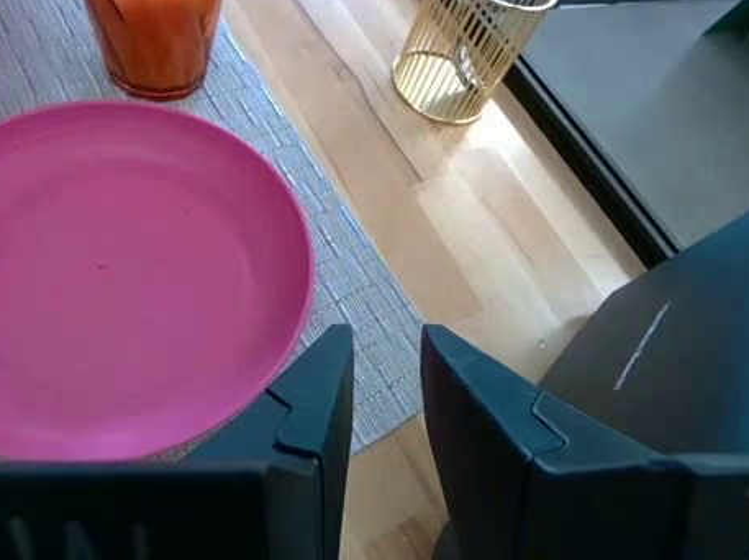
the way the grey placemat at pixel (35, 69) has to move sideways to be horizontally centred in the shot: right.
From the camera's view, the plate at pixel (90, 272) is located, with respect to the hand, on the left.
Vertical direction of the grey placemat at pixel (35, 69) from the plate at pixel (90, 272) in the frame: up
